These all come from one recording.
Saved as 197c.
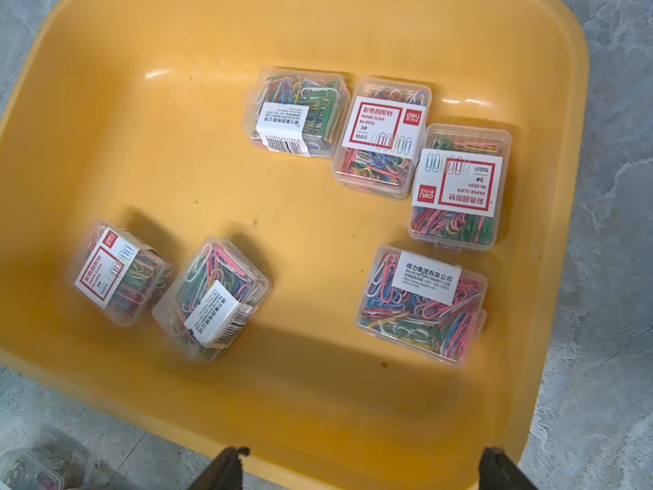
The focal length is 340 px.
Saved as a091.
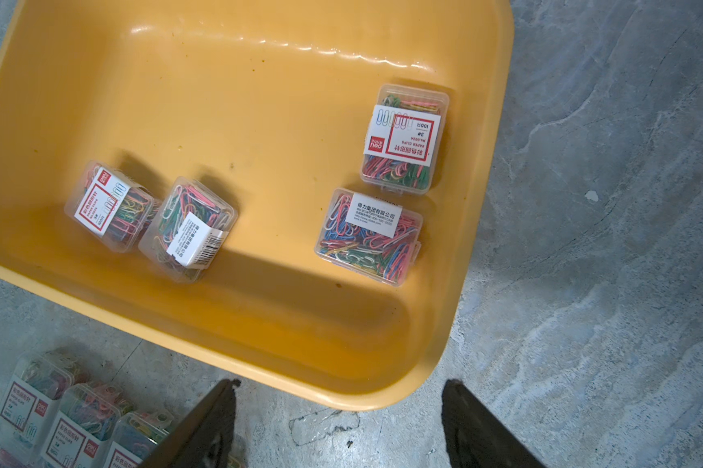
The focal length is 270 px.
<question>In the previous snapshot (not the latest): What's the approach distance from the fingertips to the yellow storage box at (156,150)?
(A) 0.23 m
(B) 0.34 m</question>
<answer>(A)</answer>
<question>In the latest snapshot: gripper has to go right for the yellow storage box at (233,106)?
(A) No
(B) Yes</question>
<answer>(A)</answer>
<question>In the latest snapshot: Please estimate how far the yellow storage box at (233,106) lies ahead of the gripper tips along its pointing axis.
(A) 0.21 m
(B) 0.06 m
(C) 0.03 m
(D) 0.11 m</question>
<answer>(A)</answer>
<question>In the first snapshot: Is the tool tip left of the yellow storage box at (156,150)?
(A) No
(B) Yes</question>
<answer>(A)</answer>
